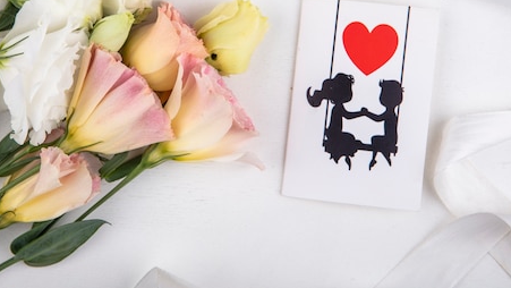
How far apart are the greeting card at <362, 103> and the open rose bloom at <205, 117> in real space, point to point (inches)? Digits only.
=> 5.3
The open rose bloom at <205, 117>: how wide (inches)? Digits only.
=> 2.8
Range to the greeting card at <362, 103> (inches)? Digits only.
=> 30.9
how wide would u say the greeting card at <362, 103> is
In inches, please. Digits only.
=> 3.8
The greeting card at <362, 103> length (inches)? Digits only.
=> 5.6
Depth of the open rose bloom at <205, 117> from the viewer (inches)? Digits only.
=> 27.8
